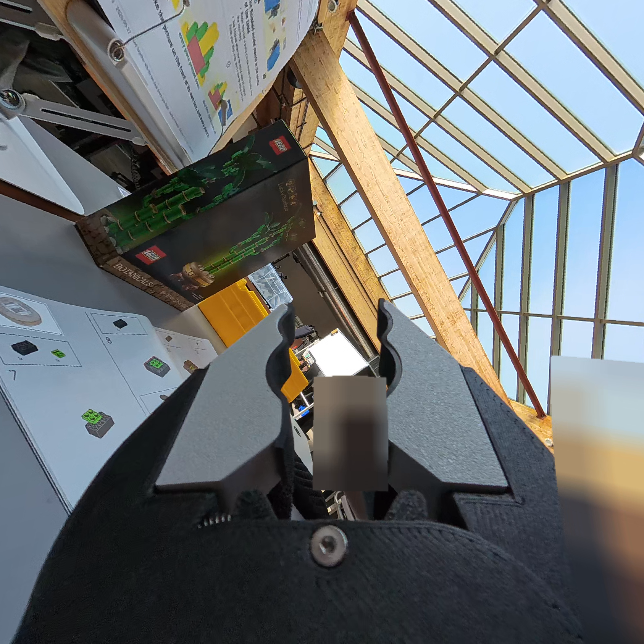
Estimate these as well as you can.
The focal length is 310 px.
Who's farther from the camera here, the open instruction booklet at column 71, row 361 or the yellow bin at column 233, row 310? the yellow bin
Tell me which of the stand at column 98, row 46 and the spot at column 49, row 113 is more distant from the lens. the spot at column 49, row 113
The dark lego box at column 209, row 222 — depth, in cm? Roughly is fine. about 37 cm
